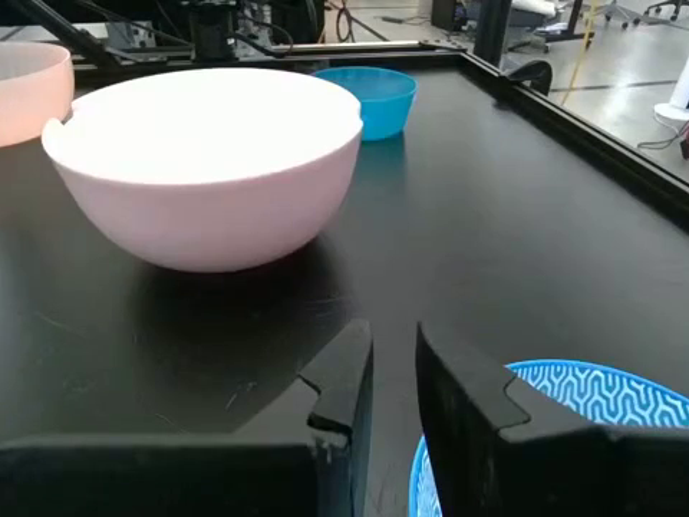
Q: How far away from the viewer does the light blue bowl seen at (x=612, y=394) sit? Round it. Tell me briefly.
A: Estimated at 0.22 m.
Q: The light blue bowl seen at (x=612, y=394) from point (x=177, y=395), distance? Round it. Tell me briefly.
A: approx 0.21 m
Q: Looking at this photo, is point (x=118, y=341) farther from the camera than point (x=485, y=95)?
A: no
